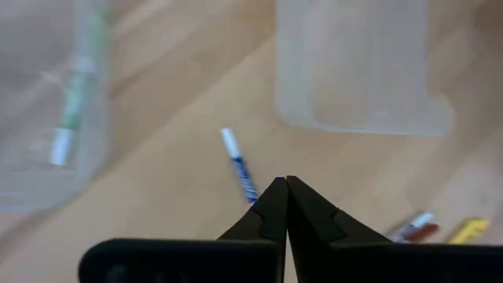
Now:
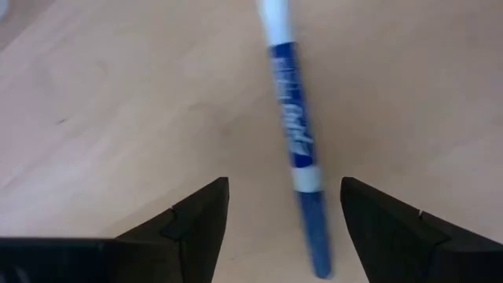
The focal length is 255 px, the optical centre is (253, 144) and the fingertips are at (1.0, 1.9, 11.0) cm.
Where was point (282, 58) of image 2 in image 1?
[238, 163]
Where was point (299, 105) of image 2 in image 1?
[248, 179]
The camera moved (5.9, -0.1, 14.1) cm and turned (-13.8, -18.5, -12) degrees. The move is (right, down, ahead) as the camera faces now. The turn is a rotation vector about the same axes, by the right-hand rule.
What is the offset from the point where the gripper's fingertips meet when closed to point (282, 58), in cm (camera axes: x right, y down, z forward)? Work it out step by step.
Match in image 1: (238, 163)
Lens distortion: small
Without the rotation = (238, 163) rotated by (13.8, 18.5, 12) degrees = (325, 106)
Parallax in y = 106 − 58 = 48 px
Pixels from centre = 106 − 144 = -38 px
Depth = (focal length × move down − pixels from centre × move ahead) ÷ parallax = (255 × (-0.1) − (-38) × 14.1) ÷ 48 = (-25.5 − (-535.8)) ÷ 48 = 510.3 ÷ 48 = 10.6 cm
Right of the camera = (x − centre x) × depth ÷ focal length = (282 − 253) × 10.6 ÷ 255 = 1.2 cm
Down from the camera = (y − centre y) × depth ÷ focal length = (58 − 144) × 10.6 ÷ 255 = -3.6 cm
Offset = (right, down, depth) − fingertips = (1.2, -3.6, 10.6) − (1.0, 1.9, 11.0) = (0.2, -5.5, -0.4) cm
Between the fingers? no
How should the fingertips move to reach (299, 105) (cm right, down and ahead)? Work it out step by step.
Match in image 1: (248, 179)
Lens distortion: small, but the shift is too small to rely on once the turn is undone
Depth ≈ 10.3 cm
Right of the camera = (x − centre x) × depth ÷ focal length = (299 − 253) × 10.3 ÷ 255 = 1.9 cm
Down from the camera = (y − centre y) × depth ÷ focal length = (105 − 144) × 10.3 ÷ 255 = -1.6 cm
Offset = (right, down, depth) − fingertips = (1.9, -1.6, 10.3) − (1.0, 1.9, 11.0) = (0.9, -3.5, -0.7) cm
Between the fingers? no
